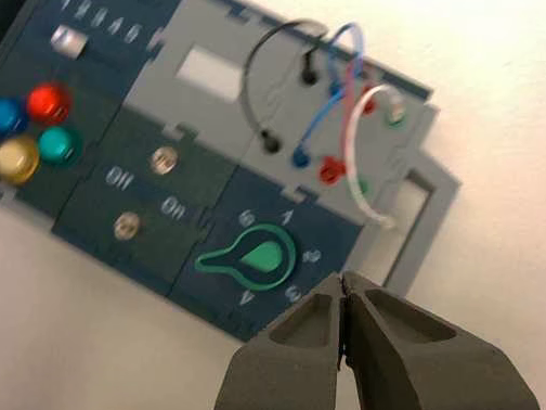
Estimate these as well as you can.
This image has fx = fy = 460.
(1) What distance separates the green knob seen at (259, 255) from the camera?
Solution: Approximately 32.3 cm.
(2) How far away does pixel (64, 284) sit from the point where this was shot?
Solution: I'd say 43.7 cm.
(3) What distance is pixel (281, 212) from the camera at?
Solution: Estimated at 32.9 cm.
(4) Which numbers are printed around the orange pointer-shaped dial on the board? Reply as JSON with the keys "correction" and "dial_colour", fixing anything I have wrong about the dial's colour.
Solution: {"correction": "The pointer-shaped dial is not orange.", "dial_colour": "green"}
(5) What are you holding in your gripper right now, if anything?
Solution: Nothing, the gripper is empty.
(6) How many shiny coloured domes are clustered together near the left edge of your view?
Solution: There are four shiny coloured domes in the cluster.
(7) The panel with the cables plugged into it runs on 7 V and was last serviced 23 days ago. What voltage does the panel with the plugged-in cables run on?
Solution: 7 V
(8) In the actual world, pixel (64, 284) is how far from pixel (364, 355)?
Solution: ~38.7 cm
